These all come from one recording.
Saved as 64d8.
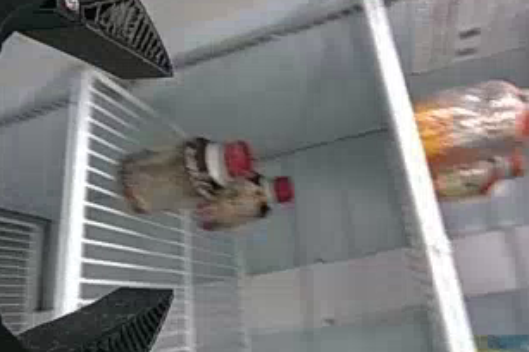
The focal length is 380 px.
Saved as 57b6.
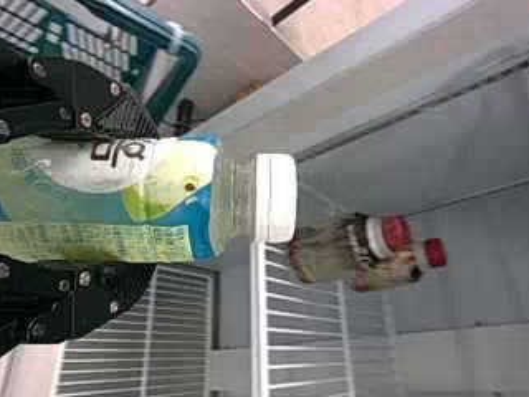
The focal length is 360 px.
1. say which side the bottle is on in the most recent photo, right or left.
left
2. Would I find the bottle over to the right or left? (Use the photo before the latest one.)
left
